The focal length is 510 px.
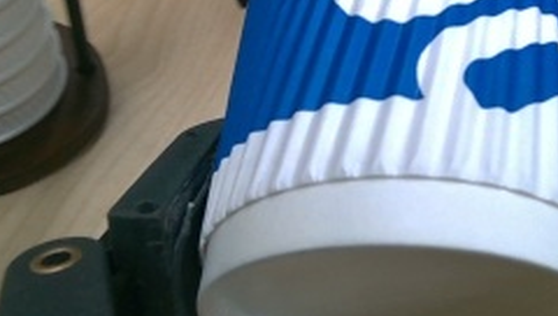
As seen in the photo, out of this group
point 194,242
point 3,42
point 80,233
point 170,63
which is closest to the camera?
point 194,242

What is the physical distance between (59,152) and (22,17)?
5.8 cm

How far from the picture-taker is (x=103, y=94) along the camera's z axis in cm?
24.8

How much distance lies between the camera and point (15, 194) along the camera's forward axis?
225 mm

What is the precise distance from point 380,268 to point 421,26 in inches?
1.14

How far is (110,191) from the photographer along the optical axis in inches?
9.03

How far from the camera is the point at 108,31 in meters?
0.290

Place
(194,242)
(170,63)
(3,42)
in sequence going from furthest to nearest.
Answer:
(170,63), (3,42), (194,242)

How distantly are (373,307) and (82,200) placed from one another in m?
0.185

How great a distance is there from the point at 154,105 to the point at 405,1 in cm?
21.4

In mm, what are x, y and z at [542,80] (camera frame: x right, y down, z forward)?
(32, -9, 57)

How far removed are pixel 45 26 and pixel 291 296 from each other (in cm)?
19.2

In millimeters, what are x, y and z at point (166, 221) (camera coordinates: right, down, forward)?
(-14, 8, 69)

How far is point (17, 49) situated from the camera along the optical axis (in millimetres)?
204

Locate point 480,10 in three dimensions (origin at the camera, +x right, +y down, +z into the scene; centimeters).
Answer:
(2.5, -1.8, 5.9)

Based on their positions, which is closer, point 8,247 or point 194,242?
point 194,242

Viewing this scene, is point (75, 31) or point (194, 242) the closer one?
point (194, 242)

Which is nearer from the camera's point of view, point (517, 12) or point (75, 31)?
point (517, 12)

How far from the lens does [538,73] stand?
0.187 ft

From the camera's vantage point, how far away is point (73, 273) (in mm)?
65

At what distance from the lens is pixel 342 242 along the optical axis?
5.2cm

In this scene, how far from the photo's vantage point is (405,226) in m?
0.050

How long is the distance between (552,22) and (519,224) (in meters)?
0.029
